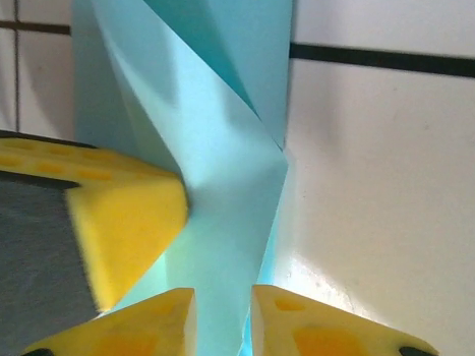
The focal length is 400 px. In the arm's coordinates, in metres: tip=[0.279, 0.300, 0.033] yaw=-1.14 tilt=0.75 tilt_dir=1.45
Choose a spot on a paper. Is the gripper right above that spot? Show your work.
Paper: pixel (214, 145)
Going straight down, the gripper lands at: (276, 275)
Error right in the image: about -0.019 m
Error up in the image: about 0.035 m
Image right, in the arm's axes = (cos(yaw), sin(yaw)) = (cos(-1.14), sin(-1.14)) = (0.418, -0.909)
Image up, in the arm's axes = (-sin(yaw), cos(yaw)) = (0.909, 0.418)
Move = error right * image right + error up * image up = -0.019 * (0.418, -0.909) + 0.035 * (0.909, 0.418) = (0.024, 0.032) m
Target = tip + move = (0.279, 0.300) + (0.024, 0.032) = (0.303, 0.332) m
Length of the move = sqrt(0.024^2 + 0.032^2) = 0.040 m
Lined up (within 0.02 m)? 0.040 >= 0.02, so no
